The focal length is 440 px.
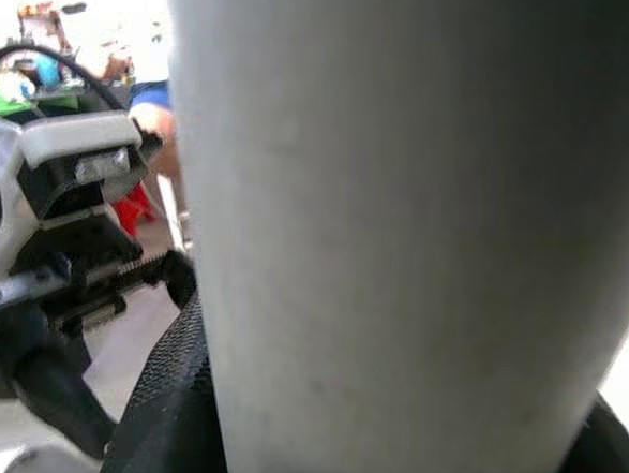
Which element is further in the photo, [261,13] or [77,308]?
[77,308]

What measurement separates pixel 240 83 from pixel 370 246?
22mm

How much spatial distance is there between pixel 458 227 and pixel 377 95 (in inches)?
0.62

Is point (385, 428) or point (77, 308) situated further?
point (77, 308)

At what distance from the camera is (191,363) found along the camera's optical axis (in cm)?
6.5

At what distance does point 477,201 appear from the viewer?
0.044 metres

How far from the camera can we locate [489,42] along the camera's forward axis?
3.8 cm

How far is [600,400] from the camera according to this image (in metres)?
0.068

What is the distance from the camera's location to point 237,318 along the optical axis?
5.7 centimetres

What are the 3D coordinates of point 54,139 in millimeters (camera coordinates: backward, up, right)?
(-159, 36, -98)

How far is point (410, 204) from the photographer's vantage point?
44 millimetres

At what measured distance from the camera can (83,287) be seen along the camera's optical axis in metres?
0.211

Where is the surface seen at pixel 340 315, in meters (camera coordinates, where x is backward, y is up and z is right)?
(-0.051, -0.009, 0.003)

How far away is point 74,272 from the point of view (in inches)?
8.05

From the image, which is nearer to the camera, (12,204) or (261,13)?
(261,13)

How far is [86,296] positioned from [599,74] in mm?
228

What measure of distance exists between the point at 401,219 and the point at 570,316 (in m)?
0.024

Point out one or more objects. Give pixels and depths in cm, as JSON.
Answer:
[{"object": "leg", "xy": [412, 224], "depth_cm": 4.5}]
